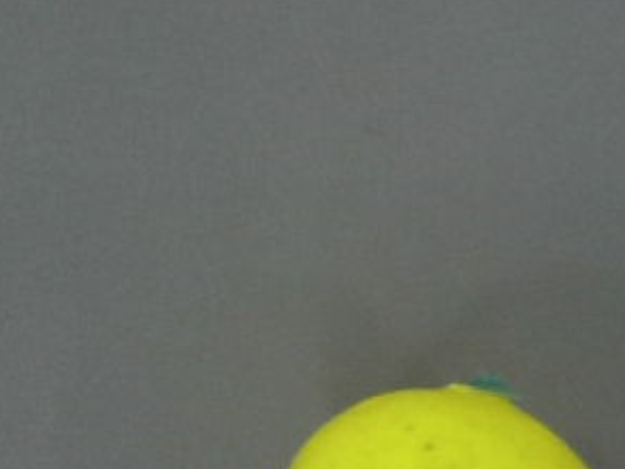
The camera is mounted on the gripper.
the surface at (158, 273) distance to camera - 0.180 metres.
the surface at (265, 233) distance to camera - 0.180 metres.
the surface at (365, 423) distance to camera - 0.139 metres.
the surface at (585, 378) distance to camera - 0.177 metres.
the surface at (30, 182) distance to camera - 0.182 metres.
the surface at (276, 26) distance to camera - 0.183 metres.
